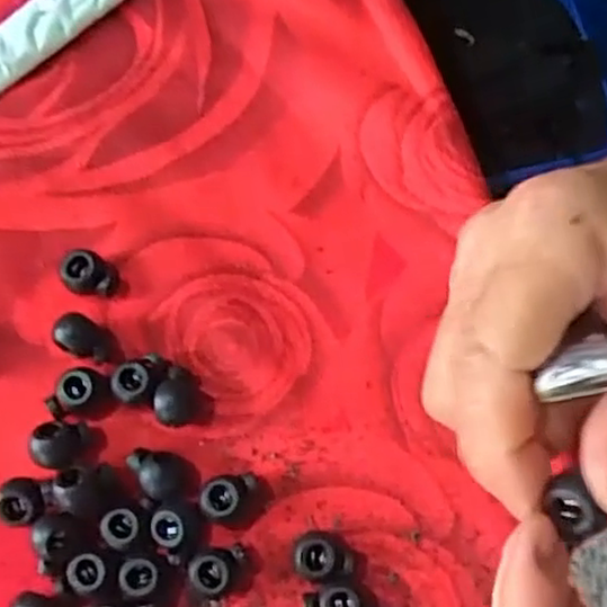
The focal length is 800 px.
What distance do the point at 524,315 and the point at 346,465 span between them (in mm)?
99

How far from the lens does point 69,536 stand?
0.825 feet

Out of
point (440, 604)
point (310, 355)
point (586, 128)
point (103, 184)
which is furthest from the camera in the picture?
point (586, 128)

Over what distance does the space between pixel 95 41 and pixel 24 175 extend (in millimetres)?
61

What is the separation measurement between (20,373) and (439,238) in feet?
0.49

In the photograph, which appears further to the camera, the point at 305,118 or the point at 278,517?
the point at 305,118

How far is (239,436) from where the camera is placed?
0.26 metres

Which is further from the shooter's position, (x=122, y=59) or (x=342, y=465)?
(x=122, y=59)

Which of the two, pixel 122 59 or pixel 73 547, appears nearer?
pixel 73 547

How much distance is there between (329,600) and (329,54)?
0.19m

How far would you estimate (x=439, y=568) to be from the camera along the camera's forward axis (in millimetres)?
247

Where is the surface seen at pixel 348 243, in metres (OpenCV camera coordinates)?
(0.016, -0.021, 0.281)

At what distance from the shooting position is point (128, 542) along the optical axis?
251 millimetres

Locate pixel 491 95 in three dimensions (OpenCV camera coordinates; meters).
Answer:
(0.149, -0.164, 0.632)

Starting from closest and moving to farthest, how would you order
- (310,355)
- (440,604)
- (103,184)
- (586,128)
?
1. (440,604)
2. (310,355)
3. (103,184)
4. (586,128)

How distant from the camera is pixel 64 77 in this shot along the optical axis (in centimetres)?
31.1

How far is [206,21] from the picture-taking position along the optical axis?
315mm

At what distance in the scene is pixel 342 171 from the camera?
290 millimetres

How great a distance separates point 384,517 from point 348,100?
5.85 inches

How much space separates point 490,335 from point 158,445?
0.425 ft

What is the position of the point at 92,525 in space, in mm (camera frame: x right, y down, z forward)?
(-66, 70, 253)

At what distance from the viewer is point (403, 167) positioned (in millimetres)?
286

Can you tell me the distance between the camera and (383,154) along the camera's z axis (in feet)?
0.94
